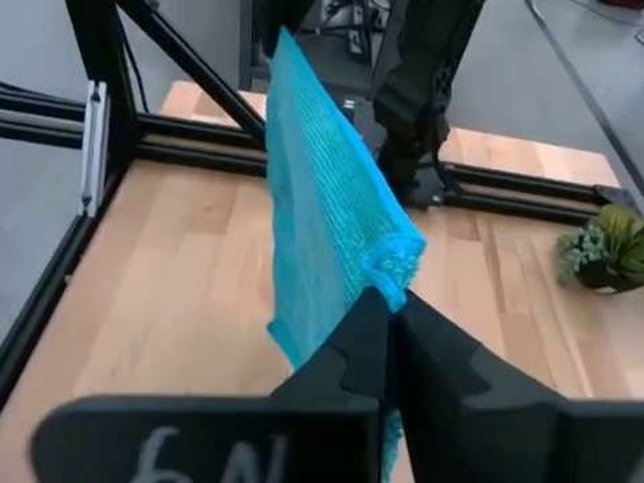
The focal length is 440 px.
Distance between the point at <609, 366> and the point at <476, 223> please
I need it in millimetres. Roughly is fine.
Roughly 238 mm.
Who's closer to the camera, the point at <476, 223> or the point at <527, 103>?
The point at <476, 223>.
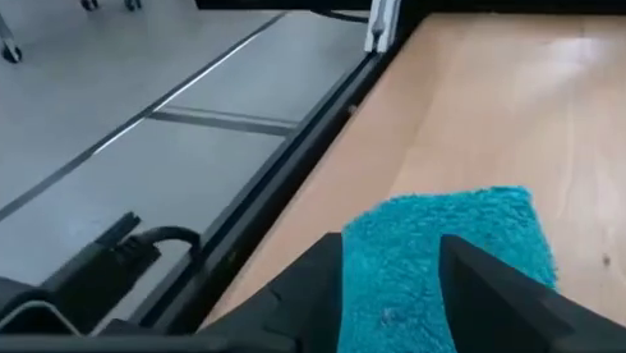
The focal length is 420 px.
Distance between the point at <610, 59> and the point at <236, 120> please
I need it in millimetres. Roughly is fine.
Roughly 1748 mm.
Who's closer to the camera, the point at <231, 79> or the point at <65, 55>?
The point at <231, 79>.
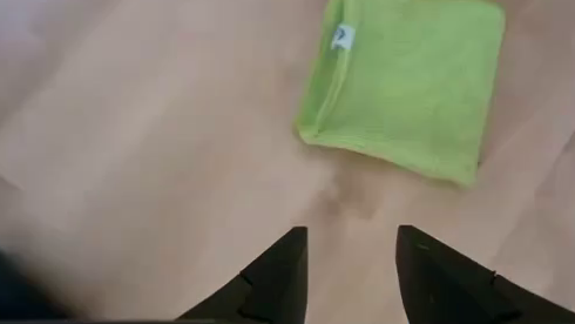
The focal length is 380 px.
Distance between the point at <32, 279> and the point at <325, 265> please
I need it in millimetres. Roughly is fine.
Roughly 220 mm.
